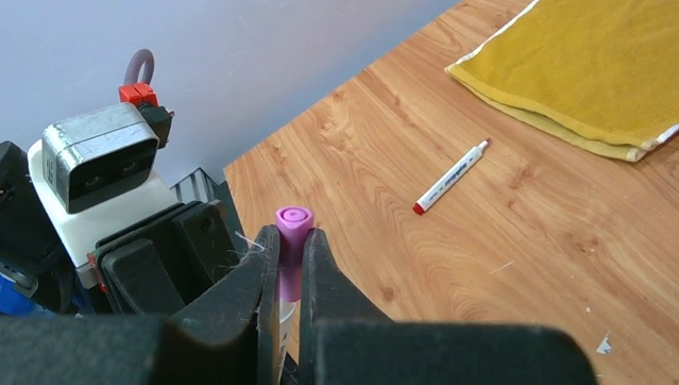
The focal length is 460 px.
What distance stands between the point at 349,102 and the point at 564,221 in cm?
33.7

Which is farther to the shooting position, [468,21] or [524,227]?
[468,21]

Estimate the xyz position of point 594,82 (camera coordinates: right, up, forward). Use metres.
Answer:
(0.253, 0.109, 0.463)

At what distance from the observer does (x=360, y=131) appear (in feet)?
1.950

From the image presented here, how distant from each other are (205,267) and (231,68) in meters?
0.483

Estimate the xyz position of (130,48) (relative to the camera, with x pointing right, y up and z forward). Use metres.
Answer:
(-0.273, 0.188, 0.575)

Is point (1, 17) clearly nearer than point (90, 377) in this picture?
No

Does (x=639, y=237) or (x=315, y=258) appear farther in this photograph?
(x=639, y=237)

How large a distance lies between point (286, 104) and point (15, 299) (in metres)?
0.489

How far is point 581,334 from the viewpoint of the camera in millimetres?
342

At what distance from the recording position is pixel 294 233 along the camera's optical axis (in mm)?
135

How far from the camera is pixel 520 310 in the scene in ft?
1.219

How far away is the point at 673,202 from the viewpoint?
37.0 centimetres

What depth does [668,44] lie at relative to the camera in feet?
1.488

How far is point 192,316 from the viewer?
0.077m

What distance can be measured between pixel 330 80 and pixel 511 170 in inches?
13.49

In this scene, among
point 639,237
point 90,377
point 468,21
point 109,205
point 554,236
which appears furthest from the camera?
point 468,21

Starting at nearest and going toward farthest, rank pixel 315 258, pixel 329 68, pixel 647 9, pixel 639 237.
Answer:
pixel 315 258 < pixel 639 237 < pixel 647 9 < pixel 329 68

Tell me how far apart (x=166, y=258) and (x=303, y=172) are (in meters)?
0.386

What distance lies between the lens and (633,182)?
0.394 metres

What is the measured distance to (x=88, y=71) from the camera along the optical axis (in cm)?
57.2

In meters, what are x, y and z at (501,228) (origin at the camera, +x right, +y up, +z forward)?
(0.145, -0.032, 0.423)

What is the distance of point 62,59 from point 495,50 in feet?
1.761
